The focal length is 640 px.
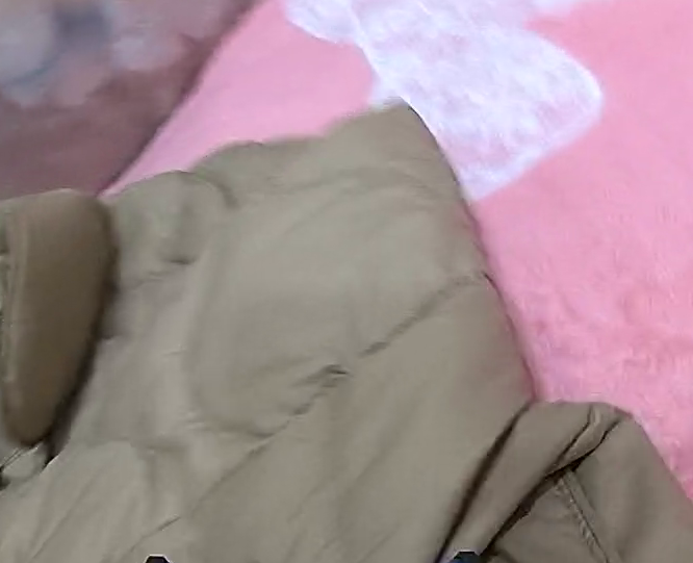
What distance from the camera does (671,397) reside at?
0.148m

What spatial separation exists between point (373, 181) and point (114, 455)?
13.2 centimetres

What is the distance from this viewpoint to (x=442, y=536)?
0.132m

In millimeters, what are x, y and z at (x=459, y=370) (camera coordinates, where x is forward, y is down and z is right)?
(156, 22, 28)

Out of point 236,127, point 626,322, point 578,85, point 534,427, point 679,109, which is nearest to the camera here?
point 534,427

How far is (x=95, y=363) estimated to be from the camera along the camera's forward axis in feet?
0.888

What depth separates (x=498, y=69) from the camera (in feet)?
0.859

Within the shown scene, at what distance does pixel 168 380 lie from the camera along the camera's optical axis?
0.220 meters

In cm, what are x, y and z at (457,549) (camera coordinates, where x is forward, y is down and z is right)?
(13.1, 5.8, 2.5)

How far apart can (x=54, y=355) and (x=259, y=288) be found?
11.2cm

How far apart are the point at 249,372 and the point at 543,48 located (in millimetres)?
181

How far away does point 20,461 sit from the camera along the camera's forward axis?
268mm

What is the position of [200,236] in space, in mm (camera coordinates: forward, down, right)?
(260, -19, -59)

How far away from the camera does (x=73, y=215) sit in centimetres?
27.5

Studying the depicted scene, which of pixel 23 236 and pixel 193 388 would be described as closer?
pixel 193 388

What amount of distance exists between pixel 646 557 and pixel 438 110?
203 millimetres

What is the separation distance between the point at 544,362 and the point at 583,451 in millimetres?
41

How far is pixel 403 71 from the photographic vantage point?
30.6 centimetres

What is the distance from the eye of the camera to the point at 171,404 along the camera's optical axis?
0.704 feet

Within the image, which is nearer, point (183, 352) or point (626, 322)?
point (626, 322)

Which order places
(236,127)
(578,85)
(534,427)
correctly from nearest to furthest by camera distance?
(534,427) → (578,85) → (236,127)

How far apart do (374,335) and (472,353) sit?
31 millimetres
